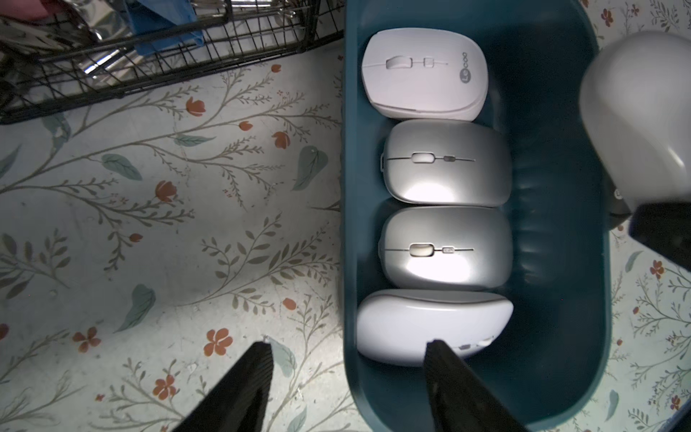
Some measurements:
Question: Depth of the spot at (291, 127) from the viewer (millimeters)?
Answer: ~169 millimeters.

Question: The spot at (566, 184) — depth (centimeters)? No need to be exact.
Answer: ~16 centimeters.

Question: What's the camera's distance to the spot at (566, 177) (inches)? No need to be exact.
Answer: ~6 inches.

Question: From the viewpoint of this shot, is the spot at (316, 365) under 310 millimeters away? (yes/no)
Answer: Yes.

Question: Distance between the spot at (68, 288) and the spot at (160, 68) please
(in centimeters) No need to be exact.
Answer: ~13 centimeters.

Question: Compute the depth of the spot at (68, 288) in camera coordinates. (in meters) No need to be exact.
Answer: ~0.14 meters.

